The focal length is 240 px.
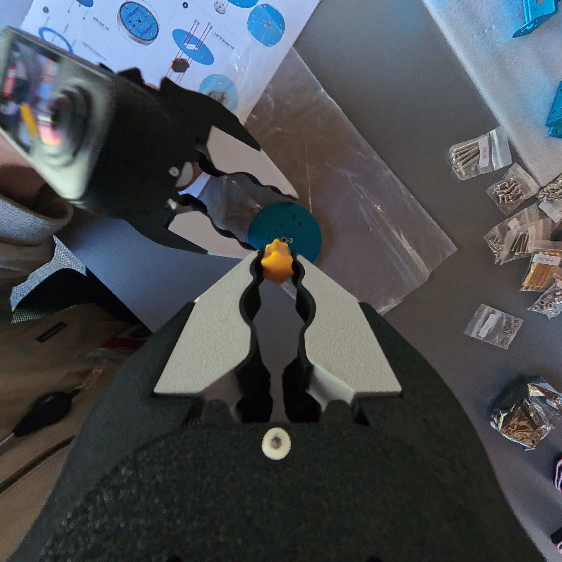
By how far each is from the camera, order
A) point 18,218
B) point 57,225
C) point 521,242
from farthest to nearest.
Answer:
point 521,242 → point 57,225 → point 18,218

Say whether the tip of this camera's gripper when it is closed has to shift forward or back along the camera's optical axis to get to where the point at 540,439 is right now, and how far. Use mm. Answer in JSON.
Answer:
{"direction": "forward", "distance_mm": 130}

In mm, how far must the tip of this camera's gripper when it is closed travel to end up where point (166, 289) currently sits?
169

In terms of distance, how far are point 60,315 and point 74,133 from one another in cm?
33.6

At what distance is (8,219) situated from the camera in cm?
19.7

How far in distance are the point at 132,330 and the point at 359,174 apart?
383 millimetres

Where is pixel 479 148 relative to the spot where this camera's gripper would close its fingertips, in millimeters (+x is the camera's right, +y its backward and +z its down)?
(210, -97, -125)

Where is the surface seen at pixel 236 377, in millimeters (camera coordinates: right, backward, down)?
(-13, -68, 28)

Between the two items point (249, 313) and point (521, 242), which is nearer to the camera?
point (249, 313)

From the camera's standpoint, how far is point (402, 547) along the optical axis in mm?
37

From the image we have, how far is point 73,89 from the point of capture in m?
0.080

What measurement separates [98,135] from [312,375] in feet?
0.379

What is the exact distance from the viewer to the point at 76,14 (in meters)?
0.219

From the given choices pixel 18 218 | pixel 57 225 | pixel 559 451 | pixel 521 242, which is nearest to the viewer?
pixel 18 218

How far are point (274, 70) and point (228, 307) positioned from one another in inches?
10.30

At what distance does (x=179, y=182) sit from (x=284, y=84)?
162 millimetres

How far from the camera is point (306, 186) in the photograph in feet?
0.826

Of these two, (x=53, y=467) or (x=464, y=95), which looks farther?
(x=464, y=95)

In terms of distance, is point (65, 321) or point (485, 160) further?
point (65, 321)

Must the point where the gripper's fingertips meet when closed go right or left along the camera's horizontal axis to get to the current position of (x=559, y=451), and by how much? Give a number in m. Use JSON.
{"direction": "right", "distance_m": 0.367}

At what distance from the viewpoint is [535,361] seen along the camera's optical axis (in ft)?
0.952

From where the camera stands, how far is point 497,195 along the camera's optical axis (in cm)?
25.9

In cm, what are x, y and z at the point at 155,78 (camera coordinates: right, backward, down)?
(-12.3, -23.1, -19.8)

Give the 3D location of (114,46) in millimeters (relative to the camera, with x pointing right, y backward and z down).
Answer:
(-159, -225, -223)

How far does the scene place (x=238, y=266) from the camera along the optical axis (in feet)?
0.392

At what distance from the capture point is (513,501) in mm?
319

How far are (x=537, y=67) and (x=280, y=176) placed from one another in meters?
0.292
